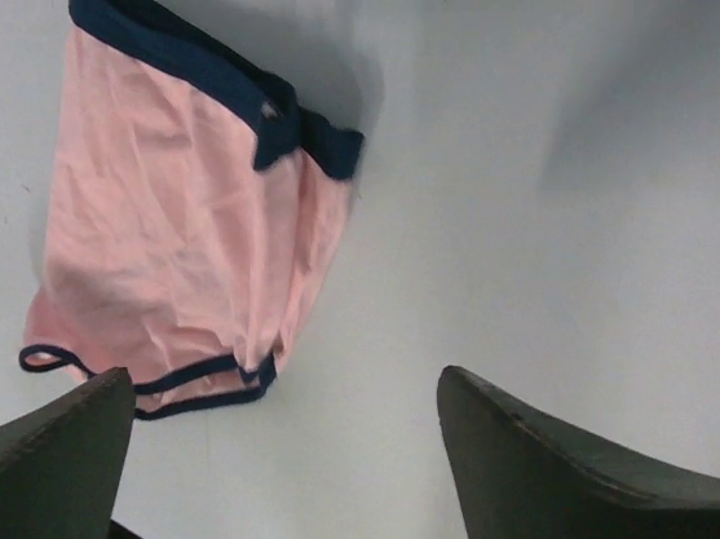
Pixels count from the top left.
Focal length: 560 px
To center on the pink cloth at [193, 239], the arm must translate left.
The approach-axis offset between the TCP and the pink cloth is 0.098m.
